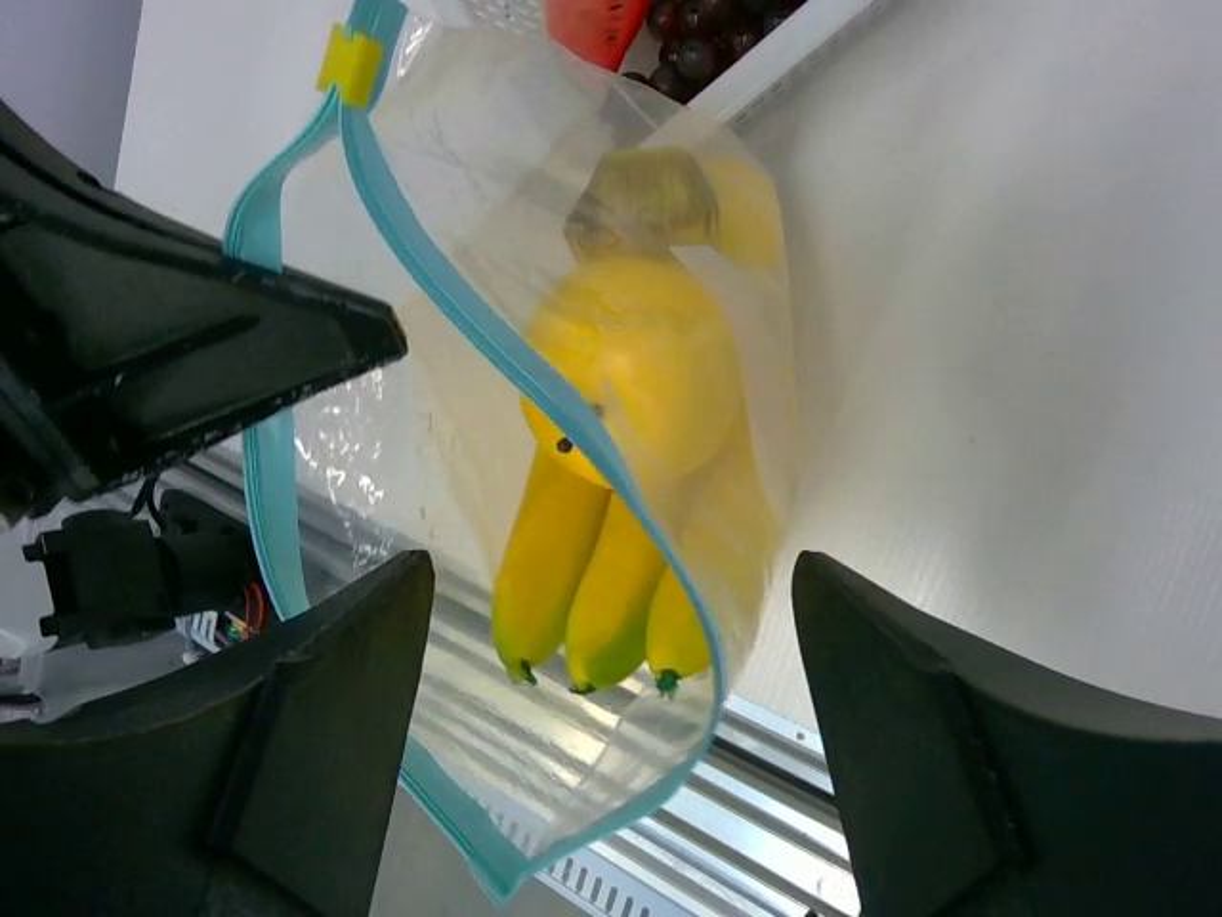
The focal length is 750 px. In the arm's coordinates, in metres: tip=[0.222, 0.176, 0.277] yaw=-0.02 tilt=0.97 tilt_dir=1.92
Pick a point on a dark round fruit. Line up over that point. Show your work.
Dark round fruit: pixel (697, 58)
Spot straight below the gripper: (857, 507)
Error right in the picture ≈ -0.059 m
Error up in the picture ≈ 0.218 m
Picture right, in the arm's axes = (cos(yaw), sin(yaw)) = (cos(-0.02), sin(-0.02)) = (1.000, -0.020)
Picture up, in the arm's axes = (-sin(yaw), cos(yaw)) = (0.020, 1.000)
Move = error right · picture right + error up · picture up = -0.059 · (1.000, -0.020) + 0.218 · (0.020, 1.000) = (-0.055, 0.219) m
Goal = tip + move = (0.222, 0.176) + (-0.055, 0.219) = (0.167, 0.395) m
Distance to move = √((-0.055)² + 0.219²) = 0.226 m
Lined up already (within 0.02 m)? 0.226 ≥ 0.02, so no
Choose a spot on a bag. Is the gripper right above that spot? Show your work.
Bag: pixel (579, 434)
Spot straight below the gripper: (857, 507)
Error right in the picture ≈ -0.019 m
Error up in the picture ≈ 0.027 m
Picture right, in the arm's axes = (cos(yaw), sin(yaw)) = (cos(-0.02), sin(-0.02)) = (1.000, -0.020)
Picture up, in the arm's axes = (-sin(yaw), cos(yaw)) = (0.020, 1.000)
Move = error right · picture right + error up · picture up = -0.019 · (1.000, -0.020) + 0.027 · (0.020, 1.000) = (-0.018, 0.027) m
Goal = tip + move = (0.222, 0.176) + (-0.018, 0.027) = (0.204, 0.203) m
Distance to move = √((-0.018)² + 0.027²) = 0.032 m
Lined up (within 0.02 m)? 0.032 ≥ 0.02, so no
